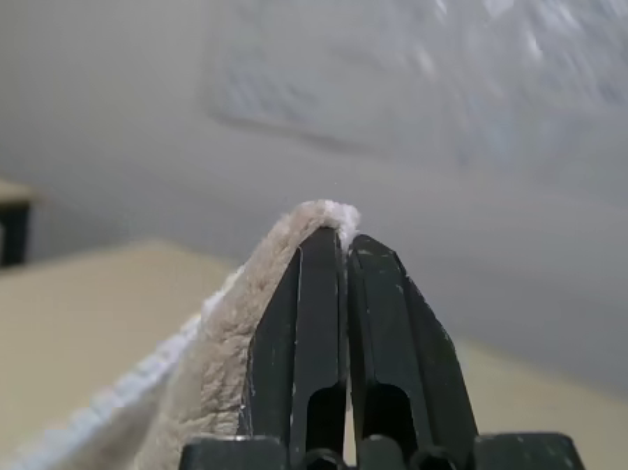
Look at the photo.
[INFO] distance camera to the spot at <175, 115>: 5 ft.
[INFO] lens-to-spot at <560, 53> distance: 4 ft.
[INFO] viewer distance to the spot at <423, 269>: 4 ft.
